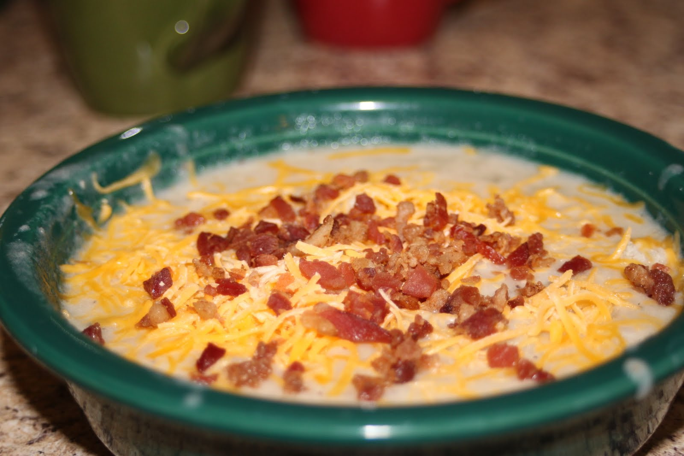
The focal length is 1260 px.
What's the z-distance of the spot at pixel 344,298 from the camera (inches)?
Answer:
12.2
Could you check if the bacon piece at pixel 344,325 is closer to the camera than 7 inches?
Answer:
No
Okay, the spot at pixel 229,283 versus the spot at pixel 185,172: which one's closer to the camera?
Answer:
spot at pixel 229,283
In this picture, how far from the camera is the spot at pixel 683,280 (inches)?
Answer:
13.1
Tell me the distance between the bacon piece at pixel 344,325 and the spot at pixel 229,283. Answer in inches.
Answer:
1.4
How much distance lies between the spot at pixel 344,298 and the spot at pixel 185,172, point to point (inches)?
Answer:
4.2
